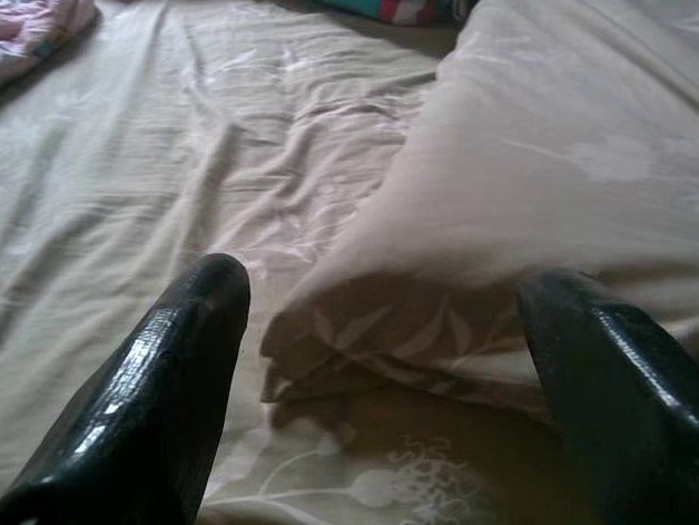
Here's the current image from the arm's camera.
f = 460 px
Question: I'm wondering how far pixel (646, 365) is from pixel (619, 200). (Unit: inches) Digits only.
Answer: 9.6

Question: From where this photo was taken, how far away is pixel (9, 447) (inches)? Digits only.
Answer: 11.5

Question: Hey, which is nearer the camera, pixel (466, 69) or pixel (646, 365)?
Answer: pixel (646, 365)

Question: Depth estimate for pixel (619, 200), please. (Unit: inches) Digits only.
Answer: 10.5

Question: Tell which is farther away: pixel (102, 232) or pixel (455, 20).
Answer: pixel (455, 20)

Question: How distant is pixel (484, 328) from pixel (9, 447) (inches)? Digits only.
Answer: 12.5

